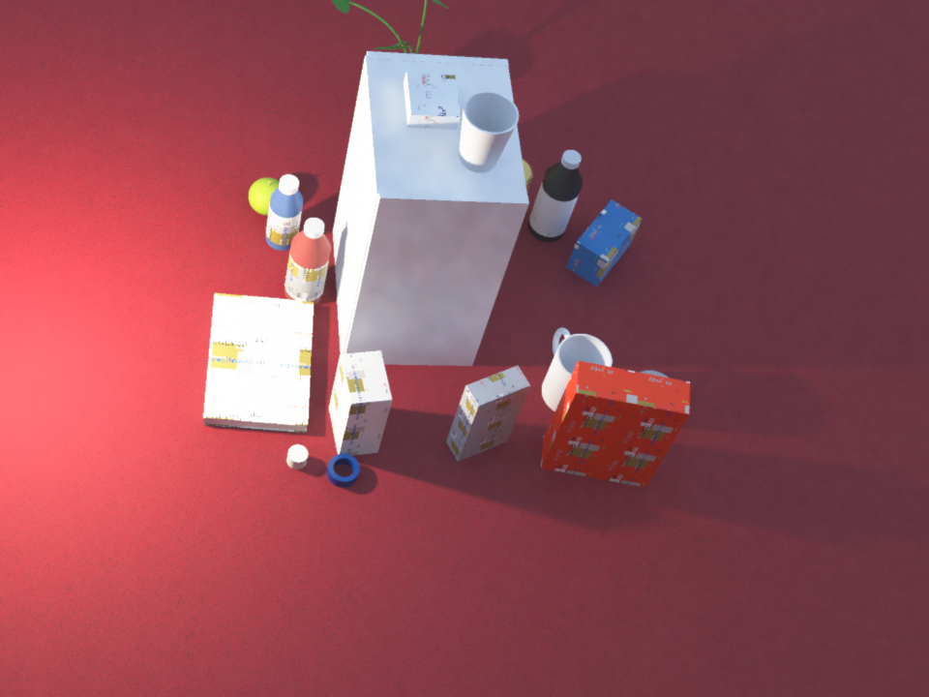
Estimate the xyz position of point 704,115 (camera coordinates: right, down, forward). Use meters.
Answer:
(0.444, -0.431, 2.844)

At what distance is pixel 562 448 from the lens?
2.313 m

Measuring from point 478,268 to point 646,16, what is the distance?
964 millimetres

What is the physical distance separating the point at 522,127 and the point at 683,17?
0.467 metres

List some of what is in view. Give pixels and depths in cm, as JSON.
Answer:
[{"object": "book", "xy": [259, 363], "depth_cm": 235.3}, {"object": "box", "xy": [360, 403], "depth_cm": 219.0}]

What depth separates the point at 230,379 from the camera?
2.328m

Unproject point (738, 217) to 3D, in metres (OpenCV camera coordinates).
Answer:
(0.487, -0.233, 2.724)

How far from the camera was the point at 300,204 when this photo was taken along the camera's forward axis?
242.8 cm

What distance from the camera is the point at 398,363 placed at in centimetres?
242.1

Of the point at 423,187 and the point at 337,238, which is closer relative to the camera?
the point at 423,187

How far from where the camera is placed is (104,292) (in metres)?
2.397

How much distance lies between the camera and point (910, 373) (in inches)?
102.48

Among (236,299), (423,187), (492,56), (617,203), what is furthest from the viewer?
(492,56)

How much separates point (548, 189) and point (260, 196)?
46.9cm

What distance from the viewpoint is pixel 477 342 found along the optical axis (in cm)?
239.0

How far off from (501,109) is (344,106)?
67.1 cm

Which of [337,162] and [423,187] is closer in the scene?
[423,187]

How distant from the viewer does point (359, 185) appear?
2234 millimetres
